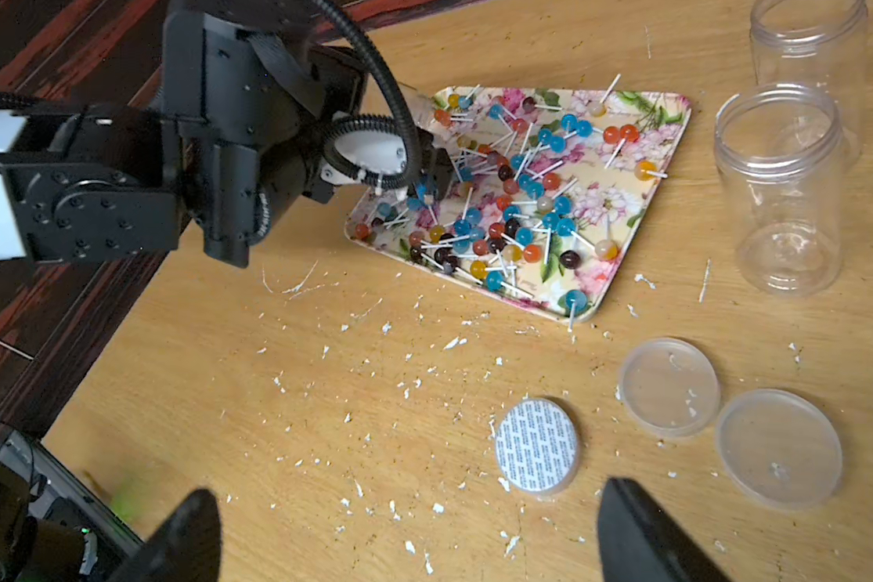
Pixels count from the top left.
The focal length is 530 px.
From the gripper's fingertips, which is farther away: the white-lined lid or the candies? -> The candies
Getting the tray near (x=665, y=129) to the candies means moving it which way on screen, right or left? -> Left
Going by the picture alone, is the white-lined lid up or down from the tray near (x=665, y=129)? One word. -> Down
